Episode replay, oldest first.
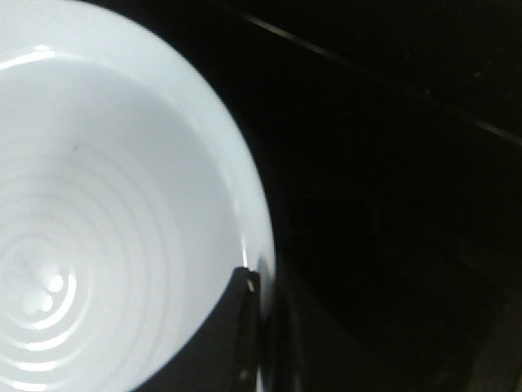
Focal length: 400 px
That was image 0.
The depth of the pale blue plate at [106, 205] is 0.136 meters.
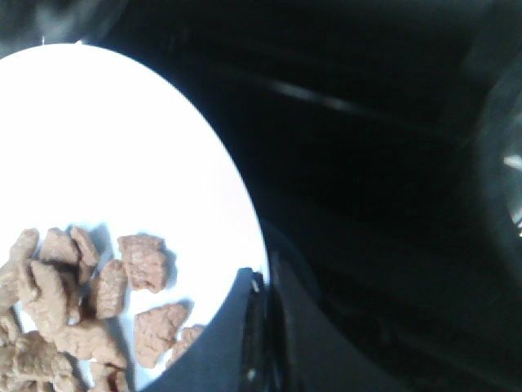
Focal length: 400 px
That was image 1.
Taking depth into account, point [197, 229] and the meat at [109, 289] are 0.042 meters apart.
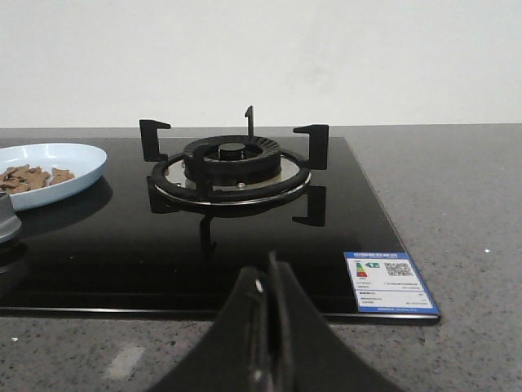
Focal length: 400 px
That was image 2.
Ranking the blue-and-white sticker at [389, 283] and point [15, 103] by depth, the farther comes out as point [15, 103].
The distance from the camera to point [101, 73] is 0.704 meters.
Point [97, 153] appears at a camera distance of 0.487 meters.
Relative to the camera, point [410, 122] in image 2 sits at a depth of 0.715 meters.
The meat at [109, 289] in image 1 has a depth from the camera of 0.148 meters.
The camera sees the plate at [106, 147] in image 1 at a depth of 0.147 meters.
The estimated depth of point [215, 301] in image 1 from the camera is 0.133 meters.
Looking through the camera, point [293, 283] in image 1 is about 0.099 meters away.
